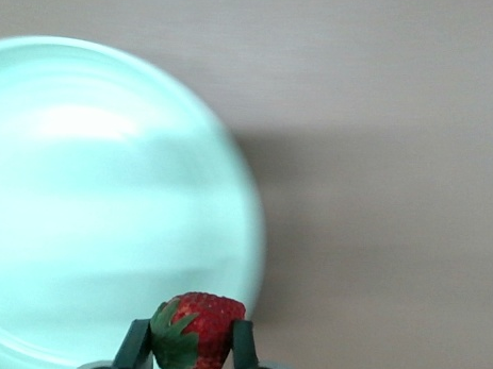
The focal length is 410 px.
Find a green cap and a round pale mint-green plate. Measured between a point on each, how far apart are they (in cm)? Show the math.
Green cap: pixel (175, 347), depth ≈ 14.5 cm
Round pale mint-green plate: pixel (33, 205), depth ≈ 22.2 cm
Difference in the image plane ≈ 9.6 cm
Depth difference = 22.2 - 14.5 = 7.7 cm
Straight-line distance = √(difference in the image plane² + depth difference²) = √(9.6² + 7.7²) = 12.3 cm
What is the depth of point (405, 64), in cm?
21.5
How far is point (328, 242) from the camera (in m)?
0.23
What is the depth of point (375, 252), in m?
0.23
